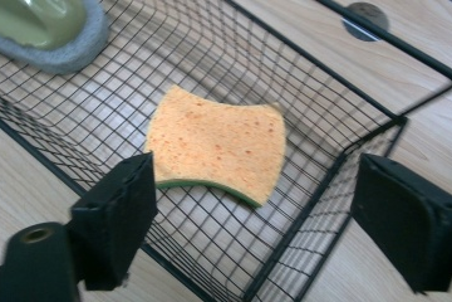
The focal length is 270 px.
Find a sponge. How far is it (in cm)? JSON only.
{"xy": [216, 142], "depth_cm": 20.9}
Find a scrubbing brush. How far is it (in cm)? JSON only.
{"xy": [59, 59], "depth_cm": 21.8}
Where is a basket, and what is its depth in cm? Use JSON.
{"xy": [246, 254], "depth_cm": 20.1}
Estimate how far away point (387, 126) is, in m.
0.167
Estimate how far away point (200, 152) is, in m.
0.205
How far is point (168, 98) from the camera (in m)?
0.219
